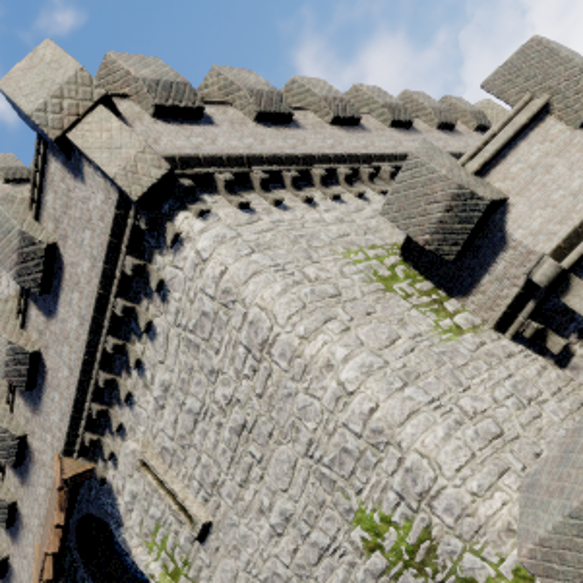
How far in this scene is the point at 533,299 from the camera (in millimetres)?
11849

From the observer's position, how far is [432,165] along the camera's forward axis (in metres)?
12.1

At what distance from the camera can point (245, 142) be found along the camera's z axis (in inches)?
563

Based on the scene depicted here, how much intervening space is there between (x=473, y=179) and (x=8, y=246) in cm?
972

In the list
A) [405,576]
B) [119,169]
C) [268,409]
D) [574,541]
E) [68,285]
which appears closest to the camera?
[574,541]

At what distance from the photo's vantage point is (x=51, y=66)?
12.5 metres

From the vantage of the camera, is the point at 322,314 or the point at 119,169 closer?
the point at 322,314

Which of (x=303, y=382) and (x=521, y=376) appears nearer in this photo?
(x=303, y=382)

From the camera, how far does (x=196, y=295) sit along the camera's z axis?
11.5 m

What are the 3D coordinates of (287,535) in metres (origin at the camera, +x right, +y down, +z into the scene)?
(-0.08, 4.56, 10.97)

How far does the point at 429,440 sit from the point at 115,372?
7614mm

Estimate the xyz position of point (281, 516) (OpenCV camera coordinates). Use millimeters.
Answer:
(-184, 4182, 10985)

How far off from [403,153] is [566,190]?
22.3 feet

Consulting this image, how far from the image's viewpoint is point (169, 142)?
41.6 ft

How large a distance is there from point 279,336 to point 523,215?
5.33 metres

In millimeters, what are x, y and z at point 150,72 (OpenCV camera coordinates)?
(-2932, -4387, 13852)

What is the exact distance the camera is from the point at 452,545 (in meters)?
8.70

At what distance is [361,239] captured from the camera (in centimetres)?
1346

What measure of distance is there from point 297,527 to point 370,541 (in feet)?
5.35

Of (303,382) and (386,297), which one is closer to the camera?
(303,382)

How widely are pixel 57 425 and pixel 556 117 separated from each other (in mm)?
13062

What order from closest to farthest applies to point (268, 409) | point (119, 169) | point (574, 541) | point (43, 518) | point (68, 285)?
point (574, 541)
point (268, 409)
point (119, 169)
point (68, 285)
point (43, 518)

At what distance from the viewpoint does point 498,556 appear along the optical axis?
8236mm
